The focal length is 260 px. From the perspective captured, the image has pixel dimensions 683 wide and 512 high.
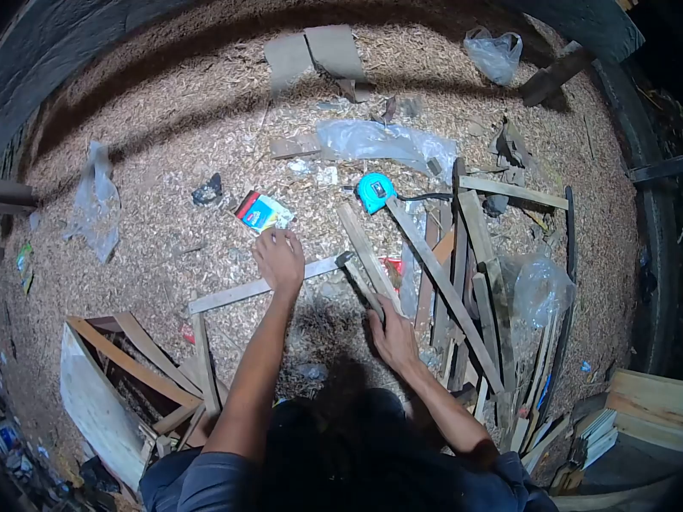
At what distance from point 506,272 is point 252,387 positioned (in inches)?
21.29

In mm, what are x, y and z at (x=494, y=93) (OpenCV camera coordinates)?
(451, -474, 564)

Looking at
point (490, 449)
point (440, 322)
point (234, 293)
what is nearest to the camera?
point (490, 449)

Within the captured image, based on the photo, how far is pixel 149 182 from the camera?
495mm

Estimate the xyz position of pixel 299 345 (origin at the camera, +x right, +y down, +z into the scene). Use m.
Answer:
(-0.089, 0.190, 0.533)

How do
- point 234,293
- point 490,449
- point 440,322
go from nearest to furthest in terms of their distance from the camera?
point 490,449 → point 234,293 → point 440,322

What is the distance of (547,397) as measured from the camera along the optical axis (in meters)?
0.562

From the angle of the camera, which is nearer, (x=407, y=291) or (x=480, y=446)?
(x=480, y=446)

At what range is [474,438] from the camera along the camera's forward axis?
30.7 cm

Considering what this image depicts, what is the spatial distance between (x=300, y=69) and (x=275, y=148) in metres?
0.207

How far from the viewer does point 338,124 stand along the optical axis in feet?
1.809

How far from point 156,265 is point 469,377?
0.805 m

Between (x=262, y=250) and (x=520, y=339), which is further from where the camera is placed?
(x=520, y=339)

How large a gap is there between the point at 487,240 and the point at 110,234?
91.0 centimetres

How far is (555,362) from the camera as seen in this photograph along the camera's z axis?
57.5 cm

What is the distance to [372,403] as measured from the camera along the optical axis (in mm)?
528

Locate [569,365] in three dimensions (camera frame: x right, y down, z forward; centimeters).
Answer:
(81.2, 38.7, 60.3)

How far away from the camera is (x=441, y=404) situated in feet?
1.166

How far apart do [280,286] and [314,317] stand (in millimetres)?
115

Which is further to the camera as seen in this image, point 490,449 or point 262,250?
point 262,250

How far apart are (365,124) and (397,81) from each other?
15.0cm

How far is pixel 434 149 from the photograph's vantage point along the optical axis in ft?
1.904

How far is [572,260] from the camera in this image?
0.586m
